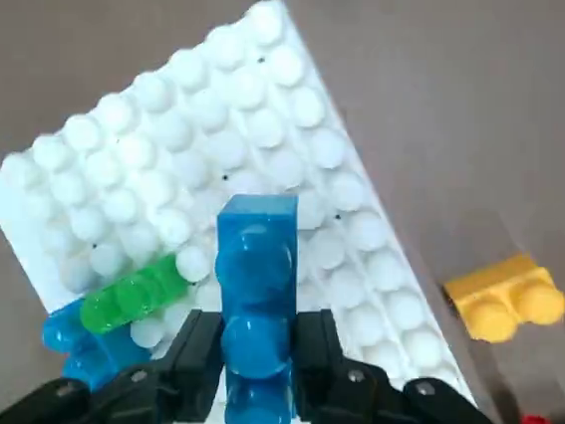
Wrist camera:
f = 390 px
Camera-to-translucent blue brick seen at (255, 293) range?
(1) 23.4 cm
(2) 12.3 cm
Answer: 2
how far is the translucent blue brick seen at (255, 293) from the spot at pixel (495, 403) in real life
(1) 13.7 cm
(2) 6.5 cm
(3) 3.1 cm
(4) 29.0 cm
Answer: 4
What's the range from the camera to the spot at pixel (231, 22)?
(1) 14.6 cm
(2) 58.6 cm
(3) 7.3 cm
(4) 29.2 cm
Answer: 4
For this image, determine the depth of the spot at pixel (495, 403).
(1) 14.0 cm
(2) 30.9 cm
(3) 20.8 cm
(4) 45.9 cm
Answer: 2
If I drew a straight line from the spot at pixel (157, 177) to the spot at pixel (231, 22), how long would it be?
(1) 7.2 cm
(2) 13.1 cm
Answer: 2
What distance separates the spot at pixel (422, 11) from the camera?
(1) 27.2 cm
(2) 16.7 cm
Answer: 1
How far apart, point to point, are the spot at pixel (490, 106) and the spot at pixel (527, 275)?
(1) 12.1 cm
(2) 21.7 cm
(3) 6.8 cm
Answer: 1
